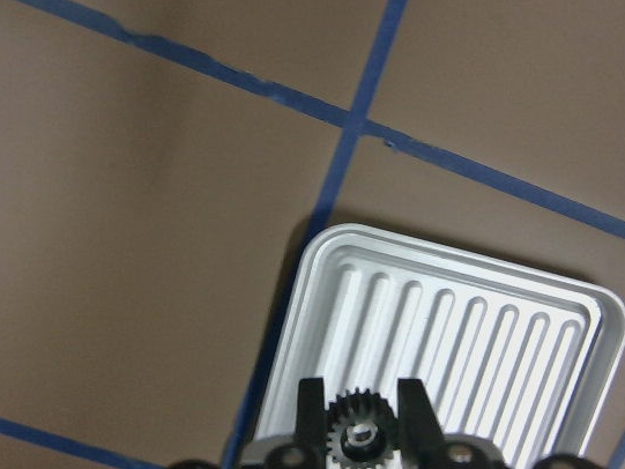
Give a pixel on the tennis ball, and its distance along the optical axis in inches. Not visible.
